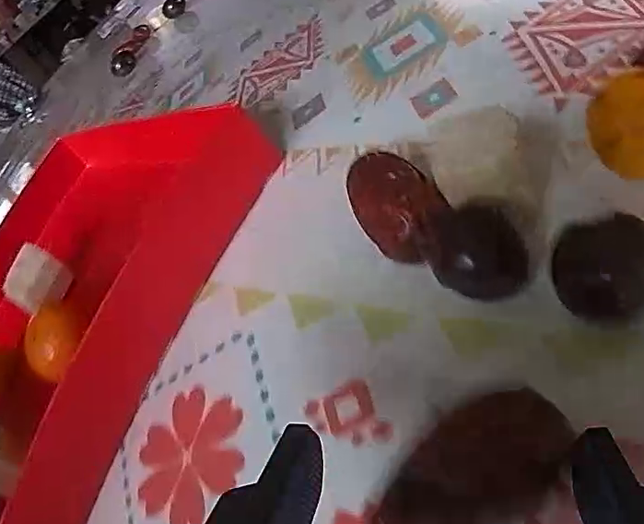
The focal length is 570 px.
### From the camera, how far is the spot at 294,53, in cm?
It's roughly 32.4 cm from the lens.

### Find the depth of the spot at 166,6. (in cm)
About 54.7 cm from the camera.

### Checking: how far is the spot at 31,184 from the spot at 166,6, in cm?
I'd say 27.2 cm.

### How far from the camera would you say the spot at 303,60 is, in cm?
That's 31.1 cm.

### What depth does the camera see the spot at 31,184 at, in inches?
Looks like 14.9 in.

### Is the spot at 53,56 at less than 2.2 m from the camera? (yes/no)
no

